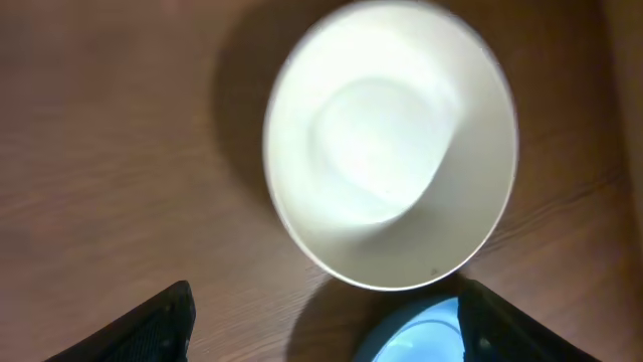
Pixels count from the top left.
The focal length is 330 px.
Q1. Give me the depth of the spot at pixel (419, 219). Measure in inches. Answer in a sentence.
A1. The camera sees the spot at pixel (419, 219) at a depth of 11.5 in.

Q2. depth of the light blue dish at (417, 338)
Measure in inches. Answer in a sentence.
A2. Looking through the camera, the light blue dish at (417, 338) is about 11.7 in away.

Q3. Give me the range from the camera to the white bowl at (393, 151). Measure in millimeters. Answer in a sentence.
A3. The range from the camera to the white bowl at (393, 151) is 283 mm.

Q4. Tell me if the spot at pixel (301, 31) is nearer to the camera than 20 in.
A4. yes

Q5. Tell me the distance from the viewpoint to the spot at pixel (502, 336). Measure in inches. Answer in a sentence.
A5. The depth of the spot at pixel (502, 336) is 2.7 in.

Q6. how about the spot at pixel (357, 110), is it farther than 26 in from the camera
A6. no

